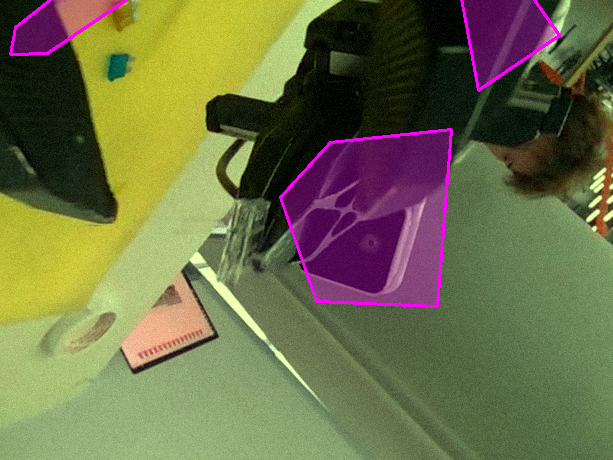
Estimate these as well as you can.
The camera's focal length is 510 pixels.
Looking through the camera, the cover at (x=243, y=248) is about 11.9 cm away.
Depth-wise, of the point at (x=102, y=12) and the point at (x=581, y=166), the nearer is the point at (x=102, y=12).
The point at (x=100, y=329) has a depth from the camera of 70.8 cm.
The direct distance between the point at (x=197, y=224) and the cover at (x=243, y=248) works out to 59.3 cm.
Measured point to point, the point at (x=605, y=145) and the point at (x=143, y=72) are 91.4 cm apart.
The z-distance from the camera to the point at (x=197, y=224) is 69.6 cm.
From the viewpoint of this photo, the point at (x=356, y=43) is 14.3 cm away.
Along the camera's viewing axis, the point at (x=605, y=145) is 97.9 cm out.
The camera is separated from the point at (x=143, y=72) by 36.9 cm.
